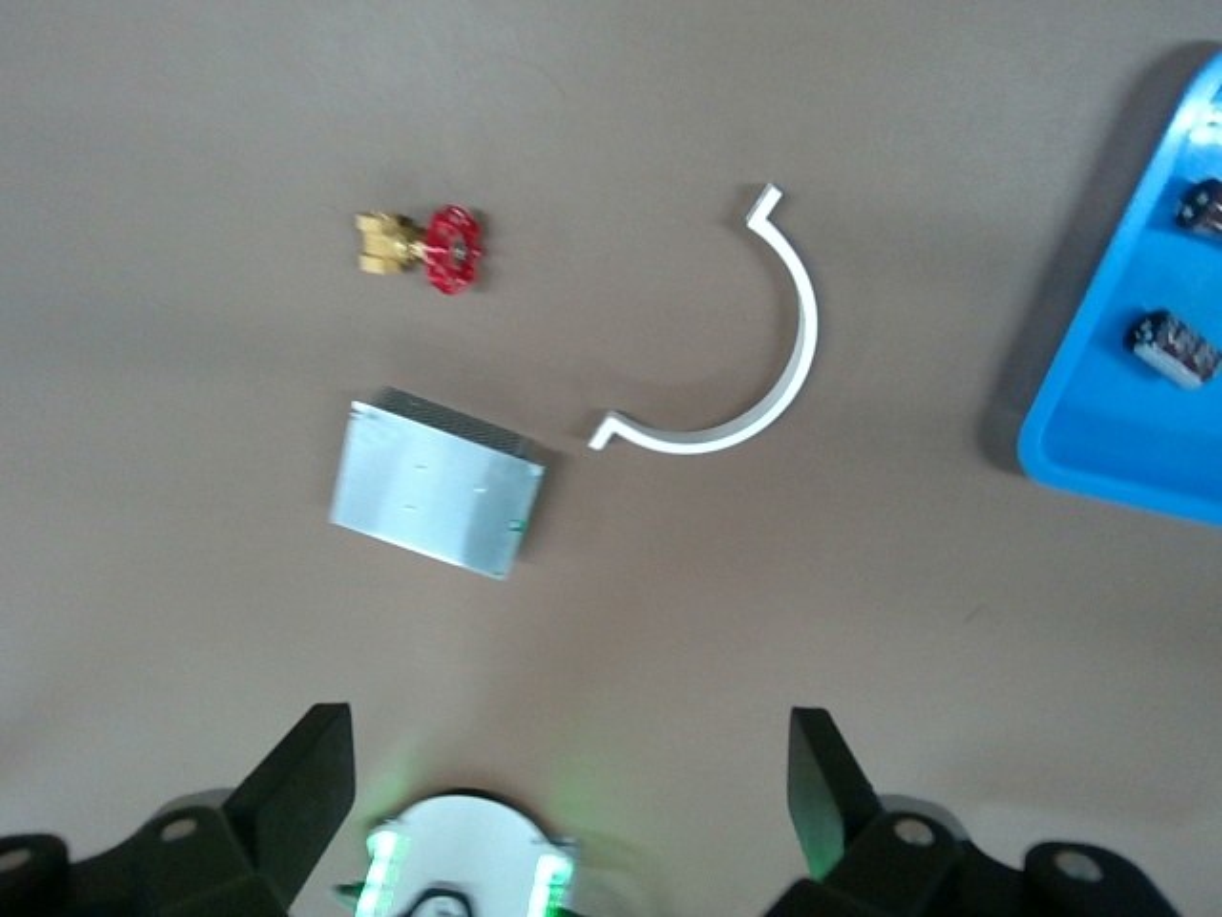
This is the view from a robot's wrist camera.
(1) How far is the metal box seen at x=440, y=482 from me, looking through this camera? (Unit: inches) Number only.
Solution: 20
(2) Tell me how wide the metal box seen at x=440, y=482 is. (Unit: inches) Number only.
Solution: 5
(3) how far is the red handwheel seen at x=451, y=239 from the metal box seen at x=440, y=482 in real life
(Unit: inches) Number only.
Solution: 6
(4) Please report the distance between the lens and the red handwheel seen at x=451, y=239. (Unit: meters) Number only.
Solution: 0.43
